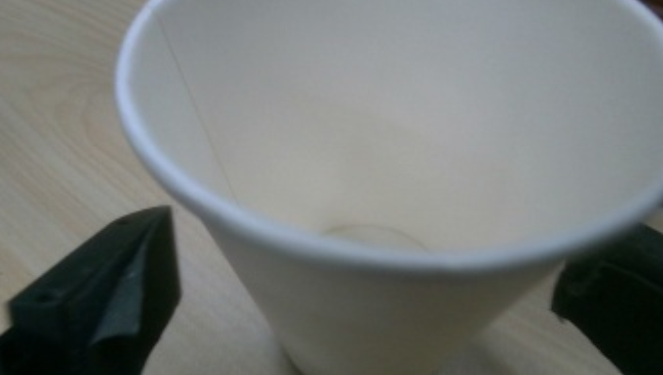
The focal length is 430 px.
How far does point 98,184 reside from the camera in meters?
0.163

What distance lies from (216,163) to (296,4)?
3.6 cm

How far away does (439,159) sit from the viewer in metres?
0.098

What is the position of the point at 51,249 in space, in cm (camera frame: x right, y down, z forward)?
(-9.6, 2.1, 14.5)

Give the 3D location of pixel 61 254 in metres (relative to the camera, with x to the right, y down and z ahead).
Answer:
(-0.092, 0.023, 0.143)

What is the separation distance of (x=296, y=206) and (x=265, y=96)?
0.096 feet

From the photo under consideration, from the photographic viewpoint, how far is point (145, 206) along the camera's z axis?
156 mm

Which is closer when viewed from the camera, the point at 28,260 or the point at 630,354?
the point at 630,354

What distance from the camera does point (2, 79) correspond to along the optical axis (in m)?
0.209

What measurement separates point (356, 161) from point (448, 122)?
2.4 cm

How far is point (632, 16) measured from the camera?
6.2 cm

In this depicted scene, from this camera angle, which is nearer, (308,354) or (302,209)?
(308,354)

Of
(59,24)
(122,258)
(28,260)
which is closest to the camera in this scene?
(122,258)

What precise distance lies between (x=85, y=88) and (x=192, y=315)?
5.37 inches

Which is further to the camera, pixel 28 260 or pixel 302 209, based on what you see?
pixel 28 260

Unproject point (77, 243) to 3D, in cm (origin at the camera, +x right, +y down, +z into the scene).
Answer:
(-8.8, 1.9, 14.6)

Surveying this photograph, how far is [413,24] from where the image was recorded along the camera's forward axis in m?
0.090

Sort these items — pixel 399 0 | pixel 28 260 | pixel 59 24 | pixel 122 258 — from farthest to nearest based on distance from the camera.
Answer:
pixel 59 24 > pixel 28 260 > pixel 399 0 > pixel 122 258

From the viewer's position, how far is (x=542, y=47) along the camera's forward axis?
0.254 ft

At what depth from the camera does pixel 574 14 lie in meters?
0.070

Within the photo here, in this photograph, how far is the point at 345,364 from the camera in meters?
0.075

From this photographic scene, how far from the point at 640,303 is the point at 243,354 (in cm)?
9.6

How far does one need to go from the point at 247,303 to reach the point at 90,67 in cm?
16.0
